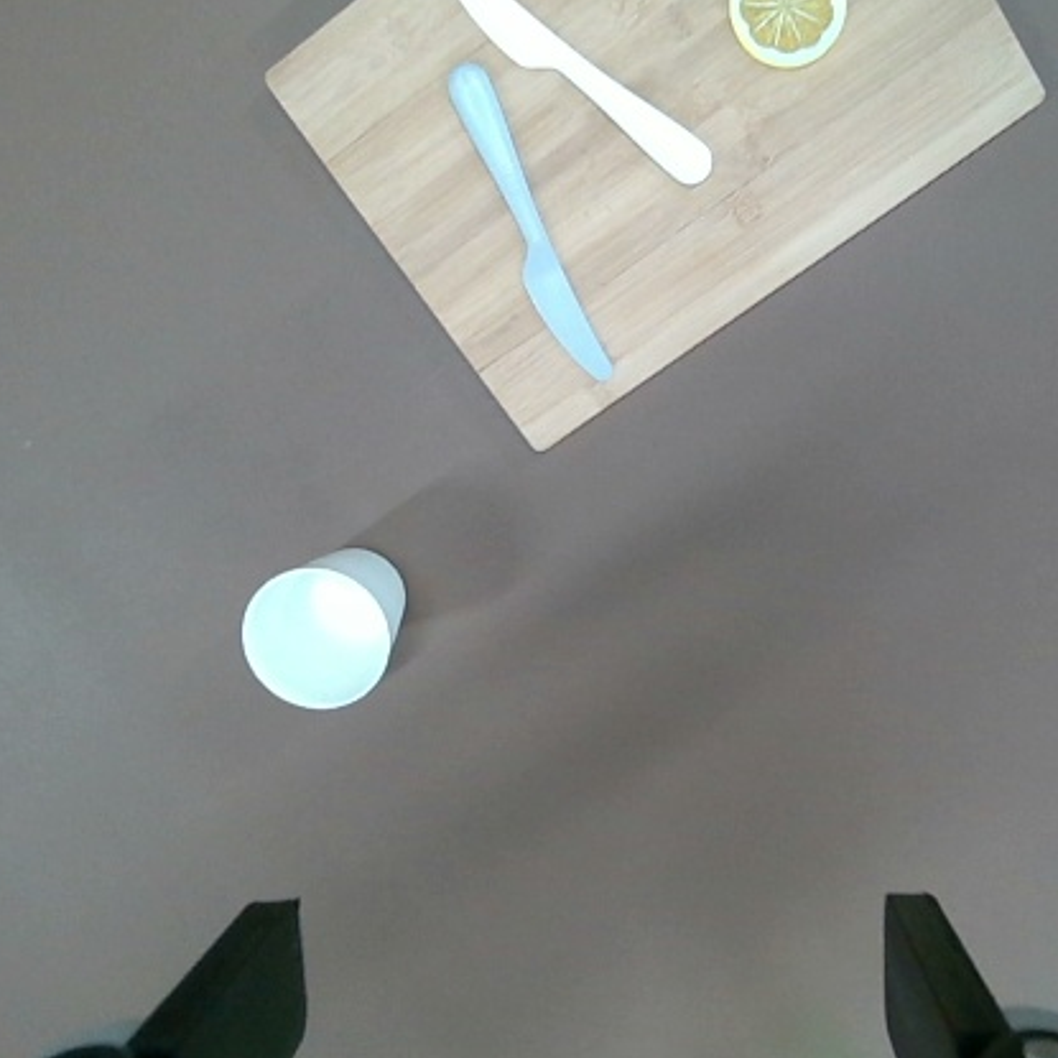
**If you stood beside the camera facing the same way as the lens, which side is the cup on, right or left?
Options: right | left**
left

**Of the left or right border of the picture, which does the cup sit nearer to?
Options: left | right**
left

